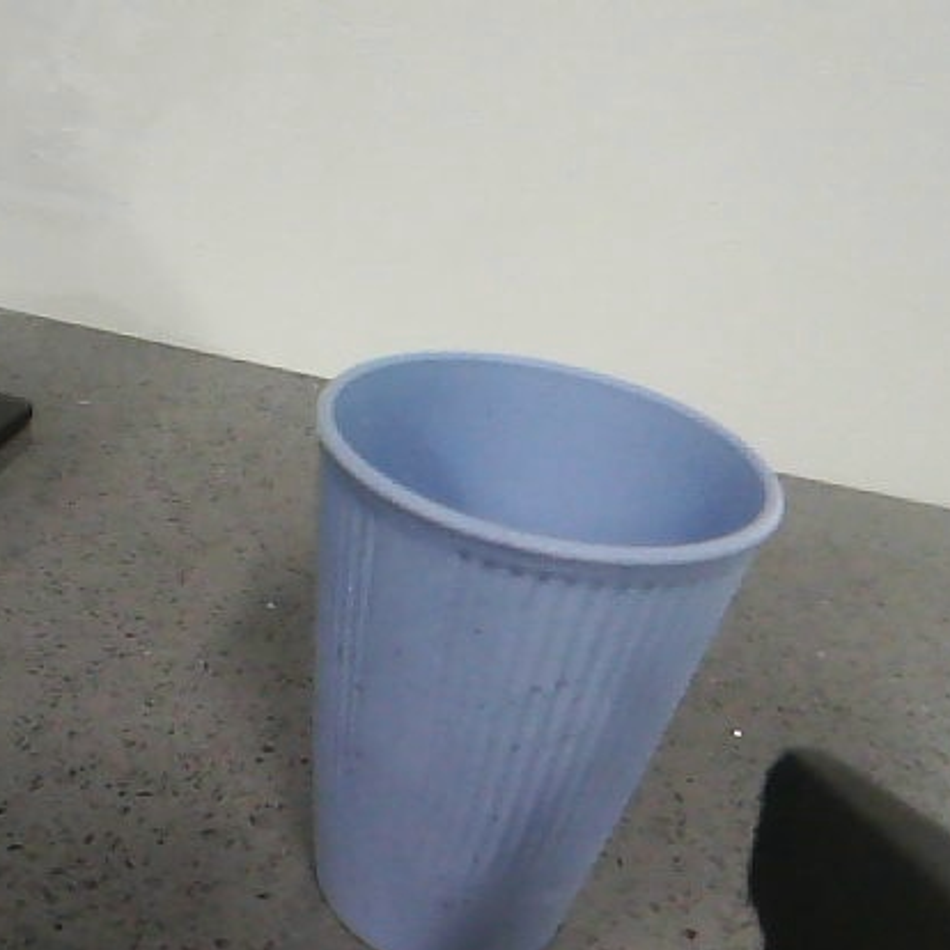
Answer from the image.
Operator: What width must the gripper clear to close on the pale blue ribbed cup in m?
Robot: 0.06
Operator: What distance separates the pale blue ribbed cup from the camera in m?
Robot: 0.17
Operator: How much length does the pale blue ribbed cup have in m?
Robot: 0.12
